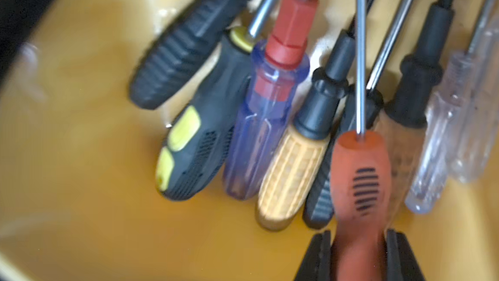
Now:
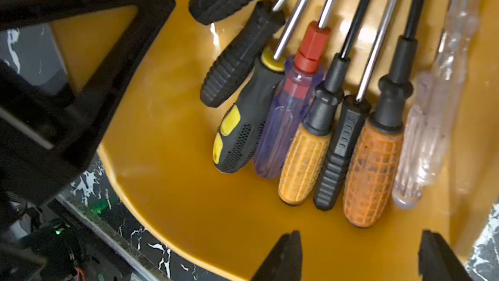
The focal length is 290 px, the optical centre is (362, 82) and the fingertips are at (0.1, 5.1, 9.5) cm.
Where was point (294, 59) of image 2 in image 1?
[265, 46]
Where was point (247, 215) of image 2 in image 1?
[212, 250]
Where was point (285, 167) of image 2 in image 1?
[269, 185]
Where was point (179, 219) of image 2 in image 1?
out of view
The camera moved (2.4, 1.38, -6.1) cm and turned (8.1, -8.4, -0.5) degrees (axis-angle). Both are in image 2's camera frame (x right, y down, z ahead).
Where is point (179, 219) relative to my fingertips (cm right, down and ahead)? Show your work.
Same point in image 1: out of view, so can't triangulate
Depth by eye ~ 16.4 cm
Right of the camera ~ -10.4 cm
Down from the camera ~ 7.2 cm
Offset = (right, down, depth) - fingertips = (-10.4, 7.2, 16.4) - (0.1, 5.1, 9.5) = (-10.5, 2.1, 6.9) cm
Between the fingers? no
